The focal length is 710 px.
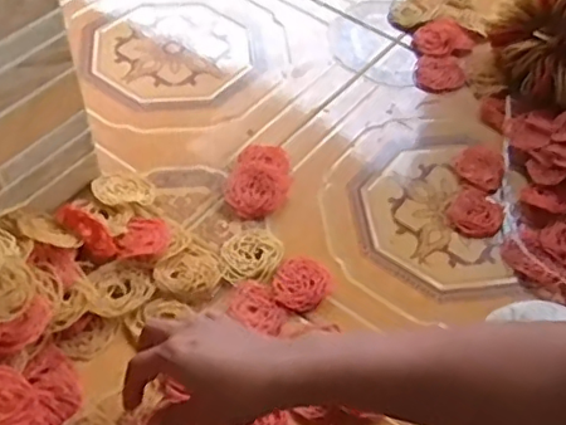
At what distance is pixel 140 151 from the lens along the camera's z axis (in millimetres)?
784

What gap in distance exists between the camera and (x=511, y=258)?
68.1cm

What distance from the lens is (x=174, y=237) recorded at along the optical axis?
69.2 centimetres

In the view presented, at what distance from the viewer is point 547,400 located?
414 millimetres

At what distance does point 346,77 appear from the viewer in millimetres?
860

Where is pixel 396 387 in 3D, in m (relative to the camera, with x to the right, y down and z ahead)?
(0.073, 0.112, 0.451)

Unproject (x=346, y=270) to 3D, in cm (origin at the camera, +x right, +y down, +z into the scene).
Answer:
(6.1, 5.6, 67.9)

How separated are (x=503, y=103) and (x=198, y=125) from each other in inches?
13.89

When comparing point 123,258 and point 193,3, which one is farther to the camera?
point 193,3

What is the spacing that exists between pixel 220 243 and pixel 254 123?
0.529 ft

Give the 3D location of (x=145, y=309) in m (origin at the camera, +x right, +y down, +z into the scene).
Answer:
(-0.119, 0.085, 0.639)

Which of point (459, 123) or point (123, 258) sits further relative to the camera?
point (459, 123)

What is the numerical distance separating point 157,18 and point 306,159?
30.9 centimetres

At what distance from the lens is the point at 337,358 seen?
1.519 ft

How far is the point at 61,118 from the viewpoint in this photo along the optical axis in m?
0.650

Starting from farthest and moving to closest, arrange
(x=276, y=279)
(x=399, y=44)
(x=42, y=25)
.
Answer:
(x=399, y=44), (x=276, y=279), (x=42, y=25)

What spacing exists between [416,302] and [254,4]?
0.496 meters

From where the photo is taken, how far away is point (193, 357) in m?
0.498

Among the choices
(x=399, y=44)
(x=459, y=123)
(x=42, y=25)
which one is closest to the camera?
(x=42, y=25)

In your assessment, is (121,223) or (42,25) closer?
(42,25)

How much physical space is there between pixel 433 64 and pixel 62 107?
45.0cm

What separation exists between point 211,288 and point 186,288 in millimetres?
22

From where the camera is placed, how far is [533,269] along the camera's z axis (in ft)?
2.176
